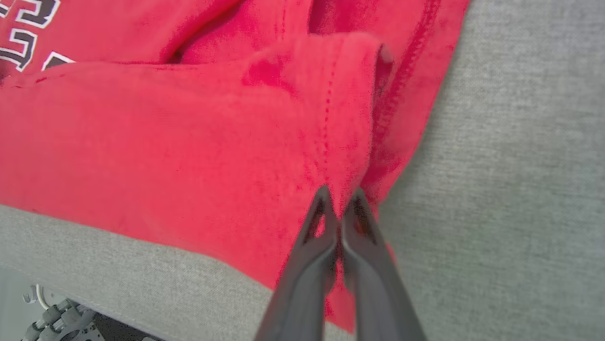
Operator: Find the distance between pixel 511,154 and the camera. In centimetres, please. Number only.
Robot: 11.3
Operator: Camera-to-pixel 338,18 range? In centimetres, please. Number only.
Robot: 14.1
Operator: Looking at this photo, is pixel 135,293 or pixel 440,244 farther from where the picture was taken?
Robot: pixel 135,293
